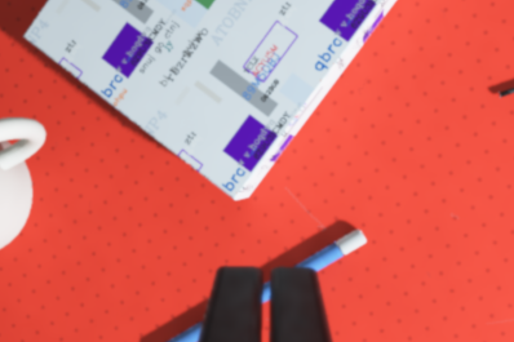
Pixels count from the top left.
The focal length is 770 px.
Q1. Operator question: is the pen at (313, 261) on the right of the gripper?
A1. yes

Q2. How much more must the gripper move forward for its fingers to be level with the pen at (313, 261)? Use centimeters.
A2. In the pointing direction, the distance still to close between the jaws and the pen at (313, 261) is 24.5 centimeters.

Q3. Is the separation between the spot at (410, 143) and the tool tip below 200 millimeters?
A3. no

